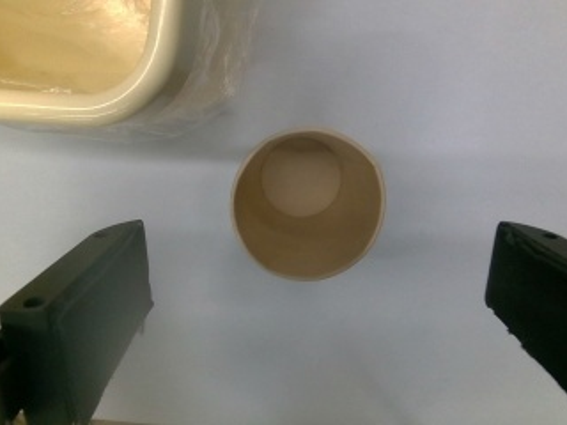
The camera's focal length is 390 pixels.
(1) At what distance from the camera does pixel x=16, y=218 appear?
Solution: 261 mm
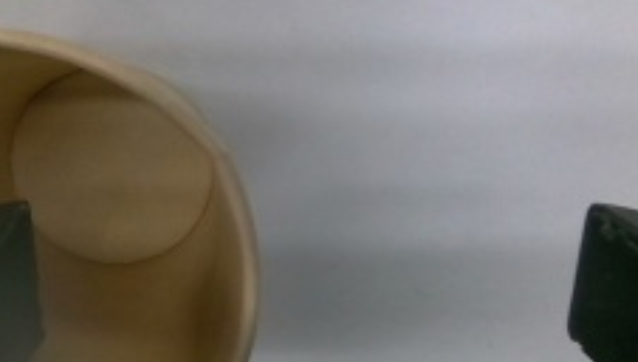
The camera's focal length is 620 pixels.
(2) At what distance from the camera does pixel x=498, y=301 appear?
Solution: 181 mm
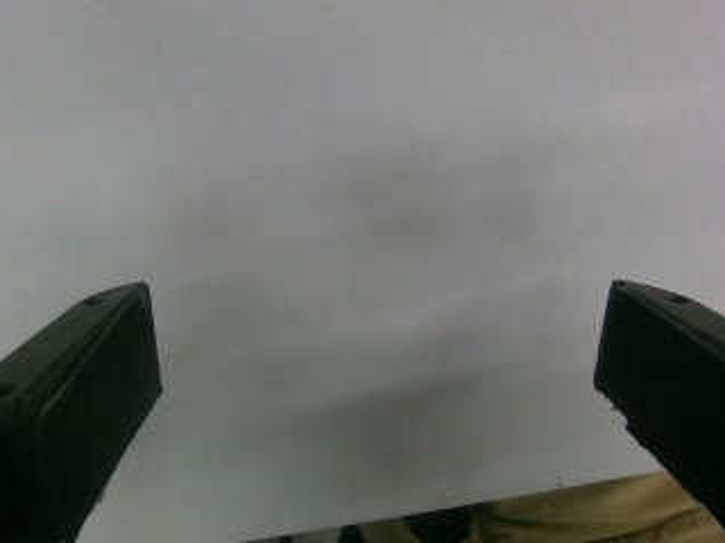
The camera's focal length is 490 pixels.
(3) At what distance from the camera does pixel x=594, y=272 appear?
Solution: 143 mm
